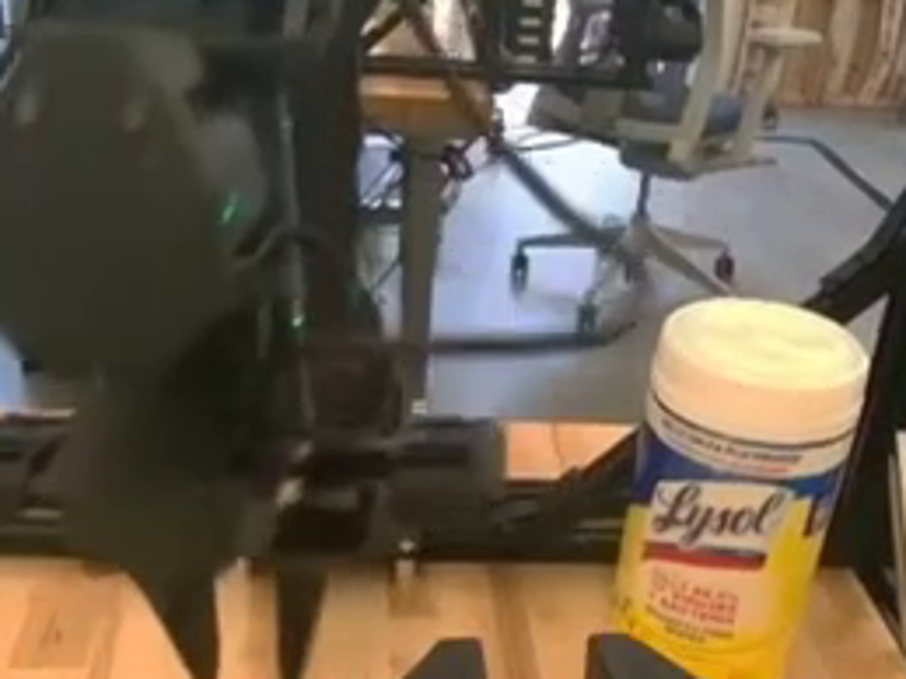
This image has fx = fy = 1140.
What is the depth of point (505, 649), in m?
0.684
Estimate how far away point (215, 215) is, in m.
0.248
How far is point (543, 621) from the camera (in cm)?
70.9
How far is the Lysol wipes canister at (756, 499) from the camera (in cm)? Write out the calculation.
Actual size ≈ 10.0 cm
Edge pixels: (639, 466), (827, 519)
Size in pixels = √((827 − 639)² + (519 − 466)²) = 195 px
Depth = focal length × actual size / size in pixels = 1140 × 10.0 / 195 = 58.5 cm
